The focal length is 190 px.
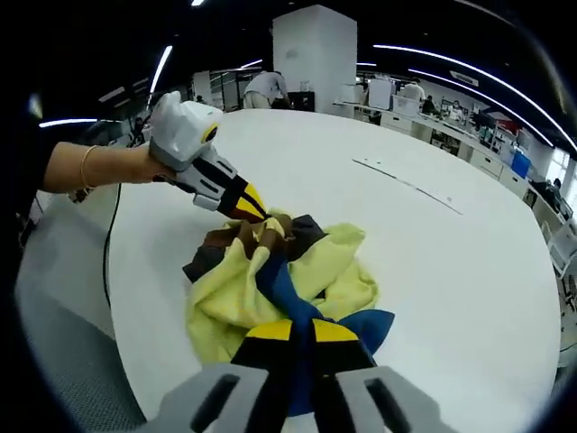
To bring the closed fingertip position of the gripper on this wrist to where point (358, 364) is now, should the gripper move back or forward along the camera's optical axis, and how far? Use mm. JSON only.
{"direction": "back", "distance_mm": 64}

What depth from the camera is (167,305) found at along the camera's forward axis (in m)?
0.165

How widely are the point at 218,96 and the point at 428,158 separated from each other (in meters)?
6.420

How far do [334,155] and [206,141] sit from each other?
366 millimetres

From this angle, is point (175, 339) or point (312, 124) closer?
point (175, 339)

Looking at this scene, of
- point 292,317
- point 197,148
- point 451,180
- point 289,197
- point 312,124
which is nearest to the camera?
point 292,317

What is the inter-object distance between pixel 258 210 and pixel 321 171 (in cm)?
19.9

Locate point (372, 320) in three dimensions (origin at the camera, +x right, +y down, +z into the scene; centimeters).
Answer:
(5.5, 6.6, 12.2)

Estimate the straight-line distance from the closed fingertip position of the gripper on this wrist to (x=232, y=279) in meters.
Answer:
0.064

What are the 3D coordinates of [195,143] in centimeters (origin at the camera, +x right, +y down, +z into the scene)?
(-10.6, -9.0, 15.9)

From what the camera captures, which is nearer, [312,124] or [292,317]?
[292,317]

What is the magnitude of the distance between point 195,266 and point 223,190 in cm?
10.2

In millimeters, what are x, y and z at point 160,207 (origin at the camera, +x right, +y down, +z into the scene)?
(-275, -48, 307)

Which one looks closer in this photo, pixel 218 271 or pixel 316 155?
pixel 218 271

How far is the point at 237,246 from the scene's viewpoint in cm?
13.7

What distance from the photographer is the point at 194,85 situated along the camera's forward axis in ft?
12.678

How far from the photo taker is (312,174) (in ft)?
1.247

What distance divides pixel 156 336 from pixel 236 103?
6.492 meters

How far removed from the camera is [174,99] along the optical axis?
12.9 centimetres

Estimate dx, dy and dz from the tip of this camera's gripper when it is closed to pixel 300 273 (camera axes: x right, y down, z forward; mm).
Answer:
(-9, -19, 35)

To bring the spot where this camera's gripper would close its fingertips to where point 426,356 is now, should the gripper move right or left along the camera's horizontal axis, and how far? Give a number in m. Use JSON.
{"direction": "right", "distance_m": 0.113}

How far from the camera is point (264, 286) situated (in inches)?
5.11

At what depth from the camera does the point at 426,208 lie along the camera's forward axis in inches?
11.69

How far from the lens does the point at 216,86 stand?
169.22 inches

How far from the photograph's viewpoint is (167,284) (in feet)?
0.608

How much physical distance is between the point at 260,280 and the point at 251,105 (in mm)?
2438

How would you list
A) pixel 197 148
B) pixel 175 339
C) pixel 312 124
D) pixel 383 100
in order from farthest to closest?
1. pixel 383 100
2. pixel 312 124
3. pixel 197 148
4. pixel 175 339
